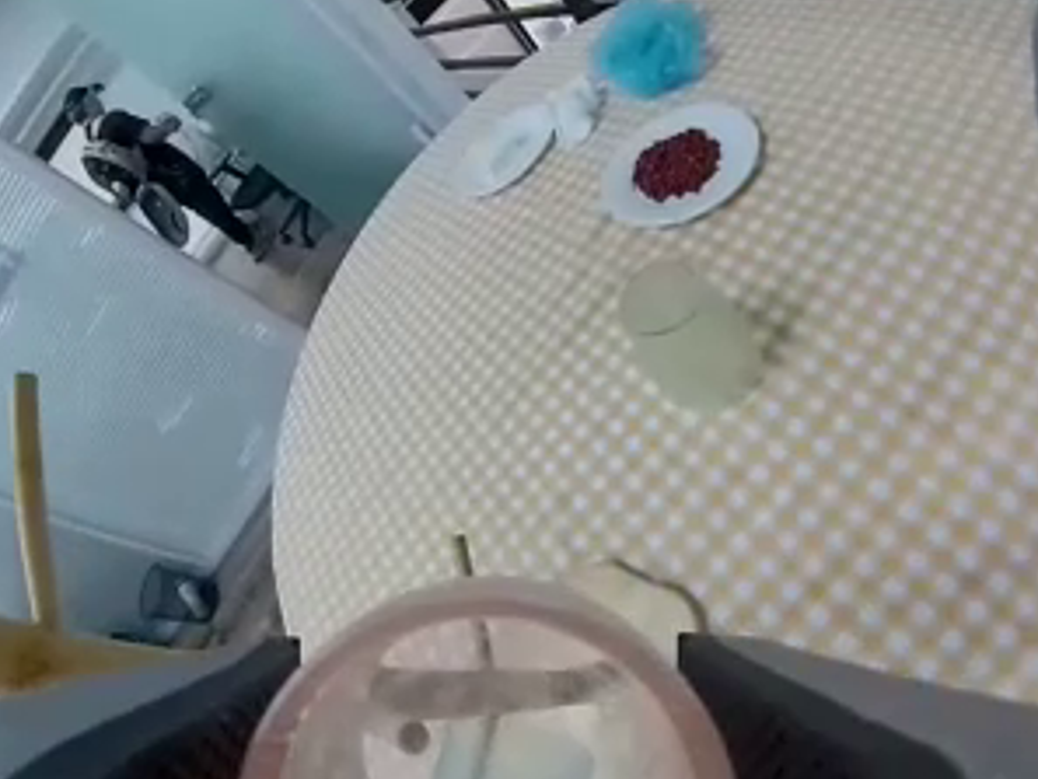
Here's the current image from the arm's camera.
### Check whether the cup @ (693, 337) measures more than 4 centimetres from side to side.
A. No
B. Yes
B

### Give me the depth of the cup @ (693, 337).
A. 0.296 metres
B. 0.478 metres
A

